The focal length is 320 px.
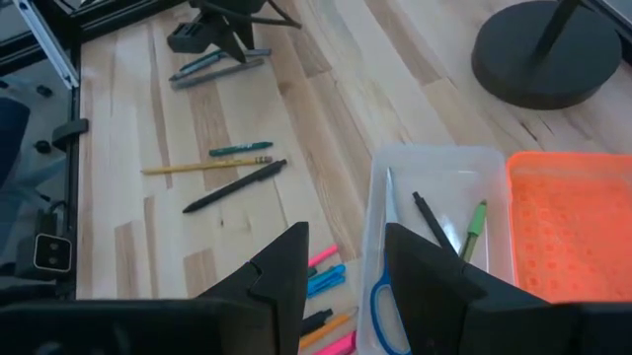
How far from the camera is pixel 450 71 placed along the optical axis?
0.421 metres

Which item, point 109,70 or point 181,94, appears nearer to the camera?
point 181,94

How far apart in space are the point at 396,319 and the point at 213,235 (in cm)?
22.5

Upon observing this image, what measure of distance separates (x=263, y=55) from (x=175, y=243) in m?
0.302

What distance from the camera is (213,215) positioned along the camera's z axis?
397mm

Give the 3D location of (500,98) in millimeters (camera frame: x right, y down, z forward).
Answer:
(224, -100, 389)

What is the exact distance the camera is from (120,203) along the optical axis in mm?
429

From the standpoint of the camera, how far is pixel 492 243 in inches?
12.50

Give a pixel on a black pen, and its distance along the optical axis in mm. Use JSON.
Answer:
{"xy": [433, 219], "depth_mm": 337}

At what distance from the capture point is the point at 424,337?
77mm

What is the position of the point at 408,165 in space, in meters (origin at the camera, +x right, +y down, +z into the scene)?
(0.106, -0.017, 0.372)

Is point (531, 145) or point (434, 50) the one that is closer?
point (531, 145)

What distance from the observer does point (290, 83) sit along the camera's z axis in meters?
0.462

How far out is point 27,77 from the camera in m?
1.824

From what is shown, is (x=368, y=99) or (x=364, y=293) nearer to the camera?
(x=364, y=293)

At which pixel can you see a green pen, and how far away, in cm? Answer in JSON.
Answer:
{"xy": [474, 226], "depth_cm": 31.7}

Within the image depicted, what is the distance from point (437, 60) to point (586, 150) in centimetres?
20.2

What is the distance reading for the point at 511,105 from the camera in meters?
0.385

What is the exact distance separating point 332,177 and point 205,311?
356mm
